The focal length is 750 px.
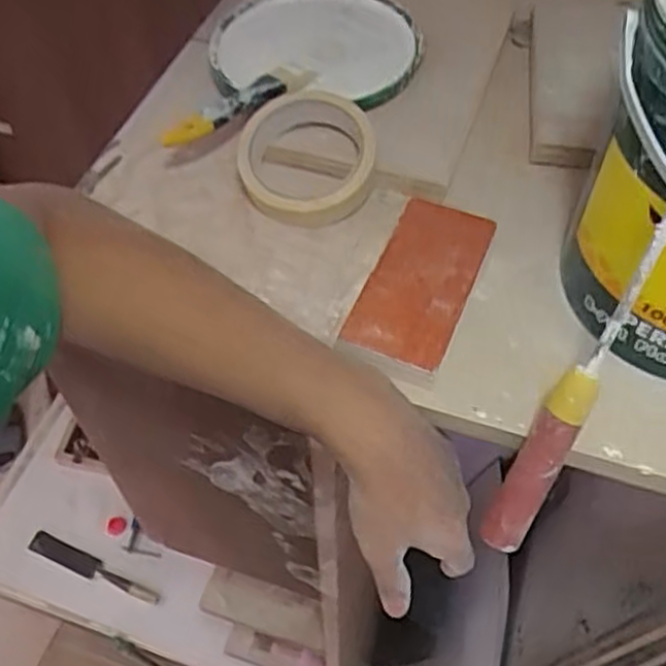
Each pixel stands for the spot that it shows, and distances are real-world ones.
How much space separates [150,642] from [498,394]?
4.204 feet

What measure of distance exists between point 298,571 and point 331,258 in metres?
0.417

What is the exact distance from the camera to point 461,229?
0.496 meters

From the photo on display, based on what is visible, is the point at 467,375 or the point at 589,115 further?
the point at 589,115

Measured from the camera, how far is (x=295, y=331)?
0.432 meters

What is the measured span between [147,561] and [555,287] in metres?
1.268

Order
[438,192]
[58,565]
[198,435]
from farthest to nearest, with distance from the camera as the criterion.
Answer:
[58,565], [198,435], [438,192]

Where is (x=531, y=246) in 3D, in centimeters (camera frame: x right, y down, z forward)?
(13.7, -5.9, 51.3)

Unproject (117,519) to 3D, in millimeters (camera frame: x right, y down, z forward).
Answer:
(-445, 384, 1554)

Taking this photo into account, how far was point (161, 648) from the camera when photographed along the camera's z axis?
4.914ft

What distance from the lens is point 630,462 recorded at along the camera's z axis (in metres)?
0.430

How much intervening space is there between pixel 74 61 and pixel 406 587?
35.64 inches

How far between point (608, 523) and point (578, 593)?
0.512ft

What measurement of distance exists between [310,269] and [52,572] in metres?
1.280

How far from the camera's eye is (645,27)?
1.095ft

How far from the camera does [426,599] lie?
5.786 ft

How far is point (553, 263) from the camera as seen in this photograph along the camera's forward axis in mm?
503

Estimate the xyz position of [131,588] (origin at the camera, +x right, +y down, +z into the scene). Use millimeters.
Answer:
(-406, 514, 1520)

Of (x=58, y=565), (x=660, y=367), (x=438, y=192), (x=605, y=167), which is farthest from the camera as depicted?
(x=58, y=565)

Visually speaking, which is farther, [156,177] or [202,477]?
[202,477]

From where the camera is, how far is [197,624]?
150.2cm

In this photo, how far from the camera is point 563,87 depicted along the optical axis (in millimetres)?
579

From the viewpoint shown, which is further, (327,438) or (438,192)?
(438,192)
